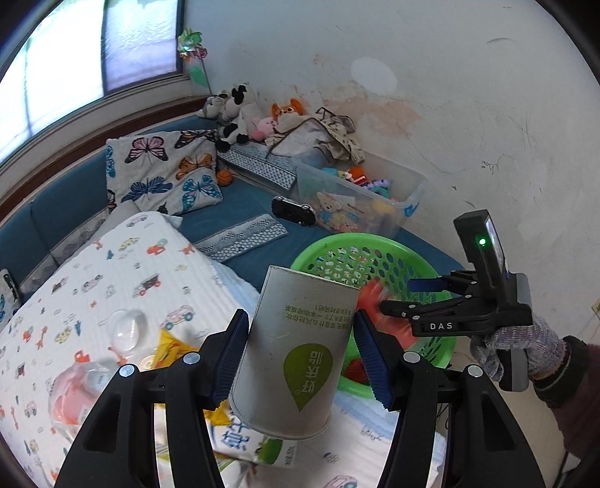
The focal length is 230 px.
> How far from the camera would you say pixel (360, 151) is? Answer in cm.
81.2 cm
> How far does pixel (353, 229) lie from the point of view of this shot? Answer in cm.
77.3 cm
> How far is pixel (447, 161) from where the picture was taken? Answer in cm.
65.6 cm
